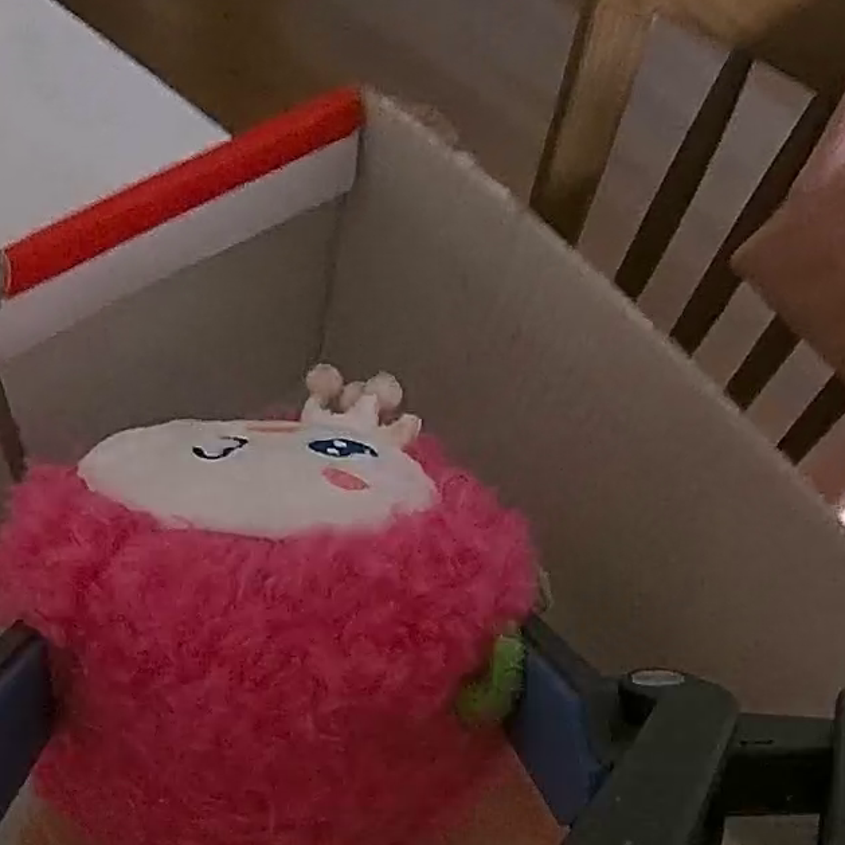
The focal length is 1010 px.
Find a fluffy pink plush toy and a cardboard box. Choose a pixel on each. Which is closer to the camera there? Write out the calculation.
Fluffy pink plush toy: at (276, 613), depth: about 12.1 cm
Cardboard box: at (336, 231), depth: about 25.5 cm
Comparison: 12.1 < 25.5
Closer: fluffy pink plush toy
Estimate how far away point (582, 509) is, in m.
0.229
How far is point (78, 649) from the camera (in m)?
0.126
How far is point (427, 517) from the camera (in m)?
0.132
